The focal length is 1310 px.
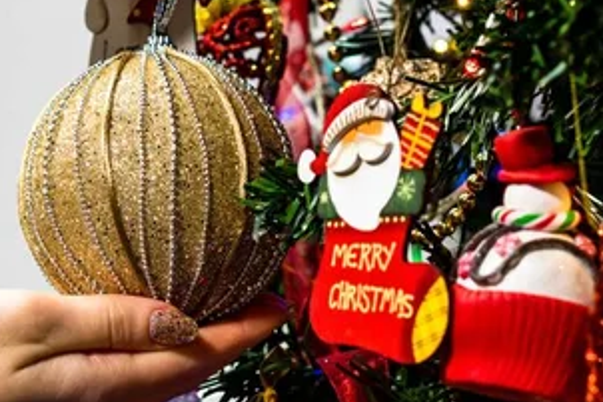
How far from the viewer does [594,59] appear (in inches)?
16.6

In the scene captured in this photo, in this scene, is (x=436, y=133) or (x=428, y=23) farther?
(x=428, y=23)

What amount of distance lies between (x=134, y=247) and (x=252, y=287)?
8cm

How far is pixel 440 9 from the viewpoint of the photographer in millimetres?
757

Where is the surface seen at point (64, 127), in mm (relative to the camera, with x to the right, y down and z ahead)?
(-114, -35, 624)

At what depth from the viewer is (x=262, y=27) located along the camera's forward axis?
791 mm

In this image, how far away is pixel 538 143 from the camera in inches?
19.6

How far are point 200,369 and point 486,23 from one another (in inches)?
9.8

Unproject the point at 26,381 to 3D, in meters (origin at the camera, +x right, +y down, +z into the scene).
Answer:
(-0.13, 0.09, 0.64)

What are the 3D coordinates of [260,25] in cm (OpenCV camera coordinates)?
(-2, -11, 79)

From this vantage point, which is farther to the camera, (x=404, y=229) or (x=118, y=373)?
(x=118, y=373)

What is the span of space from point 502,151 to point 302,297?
10.5 inches

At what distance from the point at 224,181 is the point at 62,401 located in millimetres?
141

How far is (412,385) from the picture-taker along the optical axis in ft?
2.19

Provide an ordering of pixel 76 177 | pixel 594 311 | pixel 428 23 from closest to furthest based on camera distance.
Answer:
pixel 594 311 < pixel 76 177 < pixel 428 23

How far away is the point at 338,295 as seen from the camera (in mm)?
552

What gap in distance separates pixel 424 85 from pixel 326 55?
0.28m

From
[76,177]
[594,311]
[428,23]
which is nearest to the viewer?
[594,311]

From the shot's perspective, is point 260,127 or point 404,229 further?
point 260,127

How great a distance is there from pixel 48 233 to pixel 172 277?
64 mm

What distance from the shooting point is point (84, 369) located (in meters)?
0.65

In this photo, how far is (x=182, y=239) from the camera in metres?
0.62

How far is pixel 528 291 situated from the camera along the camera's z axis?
0.47 m
